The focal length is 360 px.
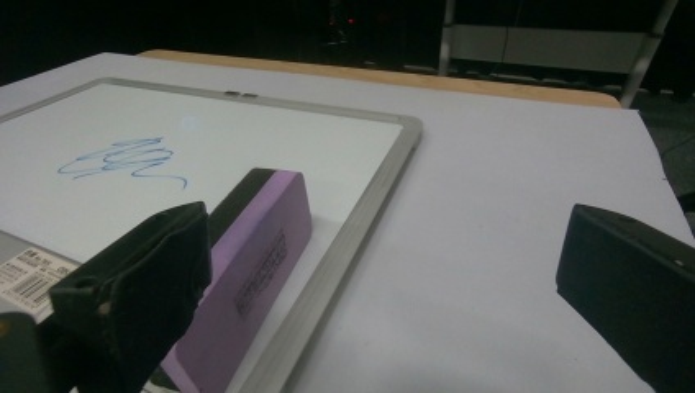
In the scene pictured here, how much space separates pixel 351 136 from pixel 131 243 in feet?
0.886

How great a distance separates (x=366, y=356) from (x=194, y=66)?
0.512m

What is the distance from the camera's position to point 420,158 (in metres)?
0.300

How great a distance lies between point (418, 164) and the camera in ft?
0.961

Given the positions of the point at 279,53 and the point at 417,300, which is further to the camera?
the point at 279,53

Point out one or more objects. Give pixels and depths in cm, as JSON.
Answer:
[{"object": "eraser", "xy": [254, 271], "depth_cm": 16.4}, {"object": "scribble", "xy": [123, 161], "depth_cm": 31.4}]

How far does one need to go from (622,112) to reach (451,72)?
1.485 metres

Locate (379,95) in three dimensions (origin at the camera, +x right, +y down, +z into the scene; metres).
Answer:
(0.037, -0.114, 0.403)

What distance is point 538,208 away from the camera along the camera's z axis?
24.4 centimetres

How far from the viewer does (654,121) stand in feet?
5.585

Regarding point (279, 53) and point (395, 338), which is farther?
point (279, 53)

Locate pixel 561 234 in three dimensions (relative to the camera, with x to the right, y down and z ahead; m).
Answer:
(0.136, 0.025, 0.224)

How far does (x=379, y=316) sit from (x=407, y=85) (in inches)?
12.42

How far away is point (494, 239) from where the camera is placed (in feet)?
0.734

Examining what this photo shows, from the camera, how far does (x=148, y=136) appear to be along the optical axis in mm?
346

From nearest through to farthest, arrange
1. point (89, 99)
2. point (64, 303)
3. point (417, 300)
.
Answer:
1. point (64, 303)
2. point (417, 300)
3. point (89, 99)

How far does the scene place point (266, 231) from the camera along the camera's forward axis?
0.555 ft

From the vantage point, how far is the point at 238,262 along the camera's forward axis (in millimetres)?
149
